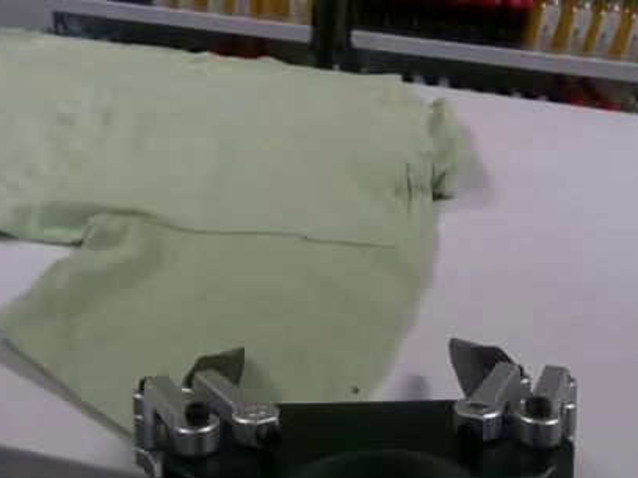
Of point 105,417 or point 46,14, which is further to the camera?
point 46,14

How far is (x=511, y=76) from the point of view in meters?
1.51

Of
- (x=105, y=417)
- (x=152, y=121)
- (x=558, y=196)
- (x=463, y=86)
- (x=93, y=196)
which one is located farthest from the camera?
(x=463, y=86)

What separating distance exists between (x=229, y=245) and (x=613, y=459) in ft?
0.75

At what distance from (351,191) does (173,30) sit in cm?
142.4

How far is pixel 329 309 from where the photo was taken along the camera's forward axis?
28.0cm

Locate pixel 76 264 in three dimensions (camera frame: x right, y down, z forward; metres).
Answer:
(-0.135, 0.014, 0.294)

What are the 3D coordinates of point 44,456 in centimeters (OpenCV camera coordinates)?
(-10.3, 8.2, 19.8)

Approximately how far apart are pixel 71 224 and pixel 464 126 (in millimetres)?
396

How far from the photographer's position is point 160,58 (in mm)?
653

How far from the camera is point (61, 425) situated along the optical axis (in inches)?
8.21

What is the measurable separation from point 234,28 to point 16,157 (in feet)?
3.44

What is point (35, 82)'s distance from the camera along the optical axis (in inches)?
21.49

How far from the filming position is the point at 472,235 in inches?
14.13

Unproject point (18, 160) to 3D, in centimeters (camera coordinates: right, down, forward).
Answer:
(-22.5, -5.9, 39.6)

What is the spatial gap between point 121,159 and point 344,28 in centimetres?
99.6

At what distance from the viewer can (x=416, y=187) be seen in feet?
1.34

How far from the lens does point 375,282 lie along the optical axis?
305 mm

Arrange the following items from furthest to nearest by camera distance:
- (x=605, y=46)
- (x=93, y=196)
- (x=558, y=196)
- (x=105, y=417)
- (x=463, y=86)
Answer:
(x=463, y=86)
(x=605, y=46)
(x=558, y=196)
(x=93, y=196)
(x=105, y=417)

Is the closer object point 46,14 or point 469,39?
point 469,39

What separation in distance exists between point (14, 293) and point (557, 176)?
1.386 feet

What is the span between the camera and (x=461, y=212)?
1.268 ft

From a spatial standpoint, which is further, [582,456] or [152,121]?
[152,121]
